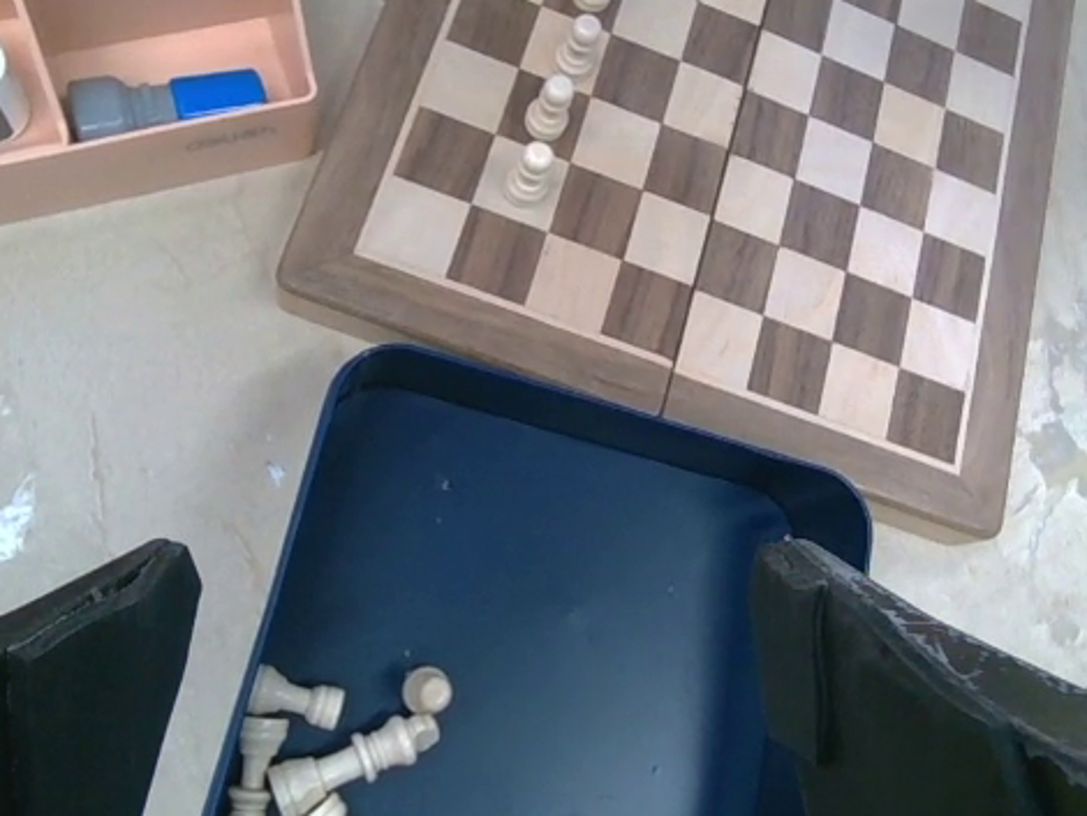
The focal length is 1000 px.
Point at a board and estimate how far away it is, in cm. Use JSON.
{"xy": [764, 271], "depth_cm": 38.2}
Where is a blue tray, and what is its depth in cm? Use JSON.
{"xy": [533, 525], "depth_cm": 36.0}
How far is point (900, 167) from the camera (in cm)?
40.9
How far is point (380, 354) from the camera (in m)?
0.310
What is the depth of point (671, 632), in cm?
36.3
